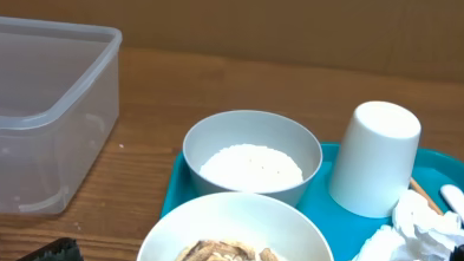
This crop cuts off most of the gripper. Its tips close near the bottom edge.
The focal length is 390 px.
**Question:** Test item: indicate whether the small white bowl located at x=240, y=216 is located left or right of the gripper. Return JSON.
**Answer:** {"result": "left"}

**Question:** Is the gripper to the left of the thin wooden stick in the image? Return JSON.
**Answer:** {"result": true}

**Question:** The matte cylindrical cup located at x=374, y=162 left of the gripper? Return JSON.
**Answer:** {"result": false}

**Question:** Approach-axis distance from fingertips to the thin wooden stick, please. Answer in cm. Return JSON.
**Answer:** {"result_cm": 22.9}

